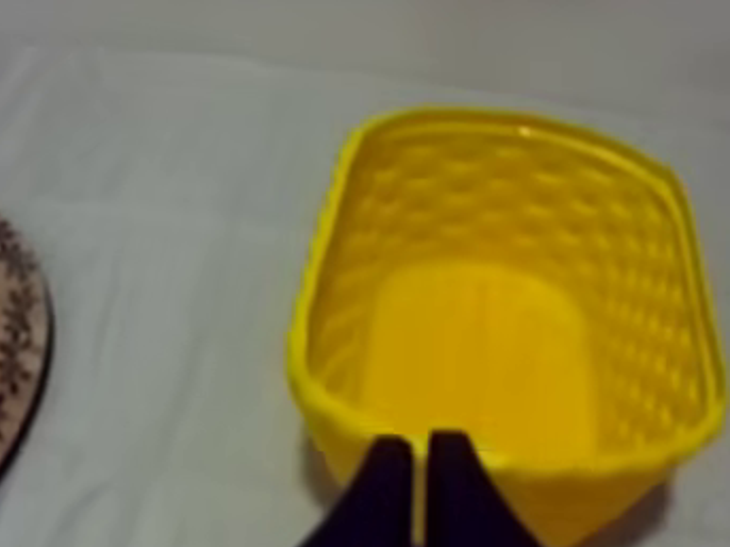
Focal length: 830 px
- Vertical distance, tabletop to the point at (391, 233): 0.035 meters
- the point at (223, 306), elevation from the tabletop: 0.000 meters
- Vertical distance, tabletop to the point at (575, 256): 0.030 meters
